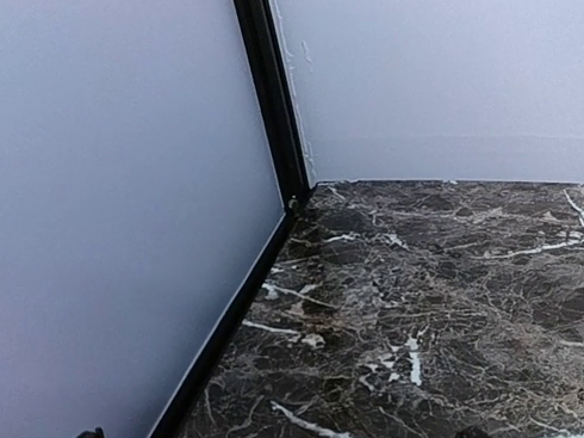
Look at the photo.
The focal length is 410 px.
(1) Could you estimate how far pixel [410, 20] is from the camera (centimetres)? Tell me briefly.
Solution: The z-distance from the camera to pixel [410, 20] is 38.6 centimetres.
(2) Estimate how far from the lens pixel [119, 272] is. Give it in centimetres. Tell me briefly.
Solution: Relative to the camera, pixel [119, 272] sits at a depth of 25.7 centimetres.
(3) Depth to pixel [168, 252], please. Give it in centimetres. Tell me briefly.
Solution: Pixel [168, 252] lies at roughly 30.8 centimetres from the camera.
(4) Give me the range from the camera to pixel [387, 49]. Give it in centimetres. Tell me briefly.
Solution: The estimated depth of pixel [387, 49] from the camera is 41.1 centimetres.
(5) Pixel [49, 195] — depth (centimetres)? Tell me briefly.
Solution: The camera sees pixel [49, 195] at a depth of 20.4 centimetres.
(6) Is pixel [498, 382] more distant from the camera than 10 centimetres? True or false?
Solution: true
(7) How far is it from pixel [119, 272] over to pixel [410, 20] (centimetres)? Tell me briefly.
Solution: A straight line from pixel [119, 272] to pixel [410, 20] would be 36.7 centimetres long.
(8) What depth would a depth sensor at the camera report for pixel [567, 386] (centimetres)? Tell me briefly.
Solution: From the lens, pixel [567, 386] is about 19.3 centimetres away.
